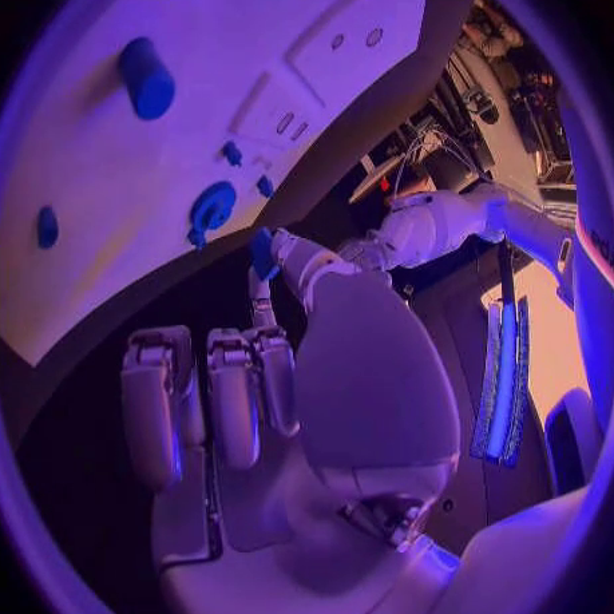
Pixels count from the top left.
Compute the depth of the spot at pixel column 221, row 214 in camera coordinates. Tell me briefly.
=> It's about 192 millimeters away.
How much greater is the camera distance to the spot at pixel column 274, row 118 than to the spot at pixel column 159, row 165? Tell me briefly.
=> Close to 46 millimeters.
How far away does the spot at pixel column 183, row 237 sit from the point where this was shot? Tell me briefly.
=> I'd say 193 millimeters.
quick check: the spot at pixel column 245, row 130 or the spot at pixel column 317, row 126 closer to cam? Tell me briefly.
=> Closer: the spot at pixel column 245, row 130
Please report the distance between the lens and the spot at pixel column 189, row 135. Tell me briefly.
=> About 92 millimeters.
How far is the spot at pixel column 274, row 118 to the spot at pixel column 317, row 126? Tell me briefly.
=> The distance is about 95 millimeters.
